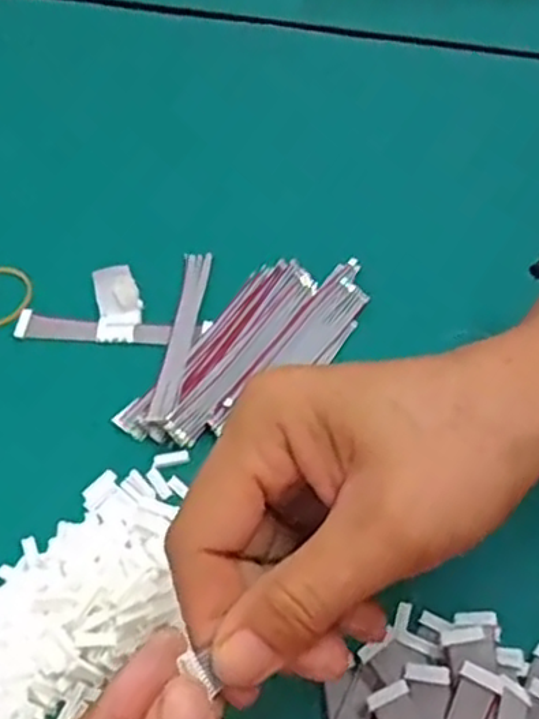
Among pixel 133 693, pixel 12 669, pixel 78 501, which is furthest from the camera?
pixel 78 501

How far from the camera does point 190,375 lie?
0.337 meters

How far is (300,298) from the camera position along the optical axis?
1.131 feet

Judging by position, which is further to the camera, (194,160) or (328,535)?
(194,160)

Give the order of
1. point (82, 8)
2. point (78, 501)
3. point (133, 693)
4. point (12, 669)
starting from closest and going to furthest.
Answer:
point (133, 693), point (12, 669), point (78, 501), point (82, 8)

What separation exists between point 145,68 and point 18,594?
0.308m

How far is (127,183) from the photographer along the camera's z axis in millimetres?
501

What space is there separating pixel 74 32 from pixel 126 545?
0.311 meters

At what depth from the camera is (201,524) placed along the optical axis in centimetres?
20.8

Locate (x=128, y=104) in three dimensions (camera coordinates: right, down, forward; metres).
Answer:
(-0.086, -0.157, 0.481)

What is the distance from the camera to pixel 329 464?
20.7 cm

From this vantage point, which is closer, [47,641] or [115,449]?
[47,641]

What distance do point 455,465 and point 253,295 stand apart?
0.172 meters

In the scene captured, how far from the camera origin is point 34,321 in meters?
0.369

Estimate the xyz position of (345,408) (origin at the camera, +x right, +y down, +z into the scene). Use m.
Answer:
(0.020, 0.012, 0.205)

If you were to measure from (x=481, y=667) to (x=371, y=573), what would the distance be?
81mm

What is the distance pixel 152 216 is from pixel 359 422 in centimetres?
33.8

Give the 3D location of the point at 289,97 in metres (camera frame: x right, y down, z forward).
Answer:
(0.012, -0.158, 0.466)

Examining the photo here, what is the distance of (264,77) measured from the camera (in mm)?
462

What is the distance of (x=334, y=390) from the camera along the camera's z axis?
0.208 metres

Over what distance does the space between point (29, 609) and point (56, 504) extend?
4.3 centimetres

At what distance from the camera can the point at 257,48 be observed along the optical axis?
0.452 metres

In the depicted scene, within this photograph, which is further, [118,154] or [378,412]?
[118,154]
